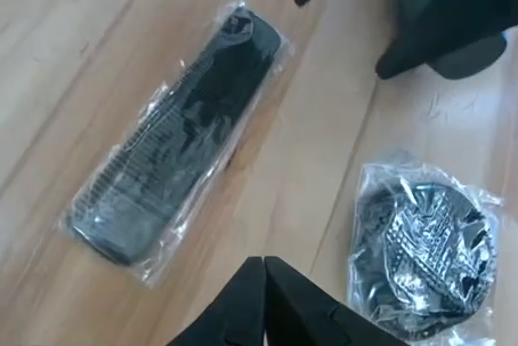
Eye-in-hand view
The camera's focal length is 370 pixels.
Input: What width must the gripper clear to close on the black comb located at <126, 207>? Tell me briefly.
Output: Best guess: 32 millimeters.
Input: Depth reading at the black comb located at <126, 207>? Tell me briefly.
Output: Somewhere near 136 millimeters.
